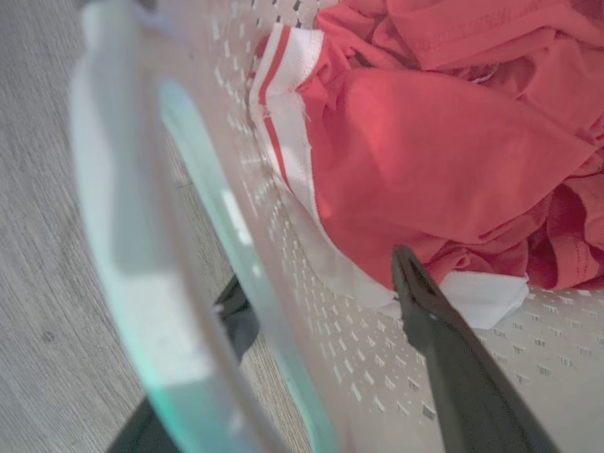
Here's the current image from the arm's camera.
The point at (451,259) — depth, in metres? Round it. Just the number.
0.15

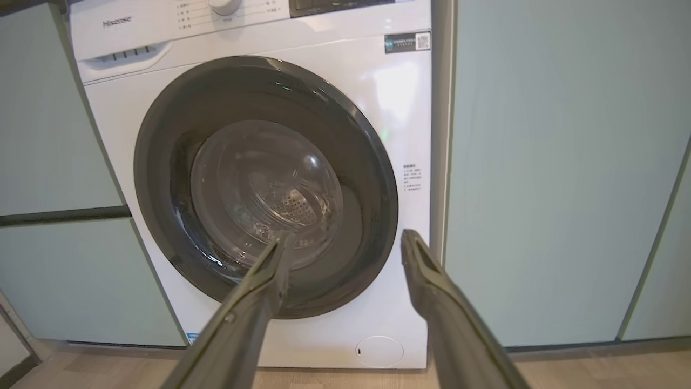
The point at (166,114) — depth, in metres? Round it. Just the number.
0.44

